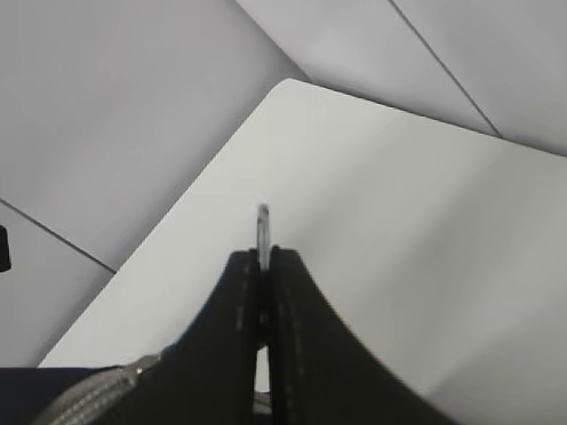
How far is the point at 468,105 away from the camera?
384mm

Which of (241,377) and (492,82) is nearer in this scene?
(241,377)

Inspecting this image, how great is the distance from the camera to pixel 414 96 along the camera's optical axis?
1.493 ft

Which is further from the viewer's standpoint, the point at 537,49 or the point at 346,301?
the point at 346,301

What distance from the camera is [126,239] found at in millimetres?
765

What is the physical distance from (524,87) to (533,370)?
0.144 metres

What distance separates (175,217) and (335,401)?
0.662 metres

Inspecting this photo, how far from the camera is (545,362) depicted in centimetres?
27.9

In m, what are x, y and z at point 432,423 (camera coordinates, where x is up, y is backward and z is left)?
(-0.023, -0.065, -0.016)

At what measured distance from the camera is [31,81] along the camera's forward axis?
648 mm

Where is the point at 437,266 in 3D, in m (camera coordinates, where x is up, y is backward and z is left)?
(-0.034, -0.361, -0.097)

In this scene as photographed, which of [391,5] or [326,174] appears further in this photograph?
[326,174]

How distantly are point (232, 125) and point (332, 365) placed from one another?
0.701 metres

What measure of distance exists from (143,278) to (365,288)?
365mm

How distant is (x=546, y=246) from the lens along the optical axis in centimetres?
31.5

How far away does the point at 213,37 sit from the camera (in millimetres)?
707

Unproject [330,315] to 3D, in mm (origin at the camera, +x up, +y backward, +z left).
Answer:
(-16, -91, -7)

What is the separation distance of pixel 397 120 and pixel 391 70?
58 mm

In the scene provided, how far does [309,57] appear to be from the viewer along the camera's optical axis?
0.631 m

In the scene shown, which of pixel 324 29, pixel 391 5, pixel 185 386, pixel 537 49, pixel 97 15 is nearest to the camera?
pixel 185 386

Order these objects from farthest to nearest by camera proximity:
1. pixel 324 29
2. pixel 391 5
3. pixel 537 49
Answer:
pixel 324 29
pixel 391 5
pixel 537 49

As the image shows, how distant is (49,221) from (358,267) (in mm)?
468

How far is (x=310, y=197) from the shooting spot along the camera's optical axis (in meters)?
0.516
